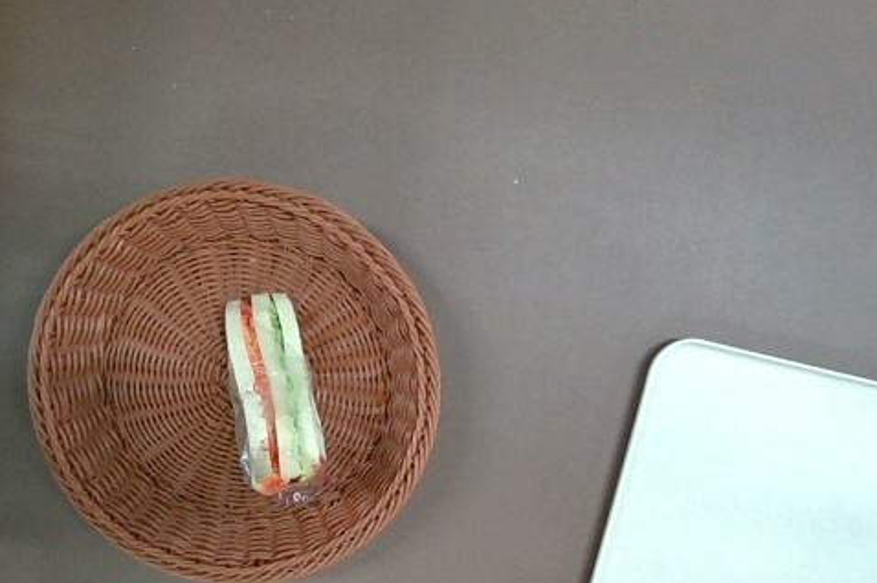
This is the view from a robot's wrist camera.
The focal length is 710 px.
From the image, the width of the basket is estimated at 0.290 metres.
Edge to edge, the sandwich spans 0.051 metres.
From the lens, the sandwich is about 0.469 metres away.
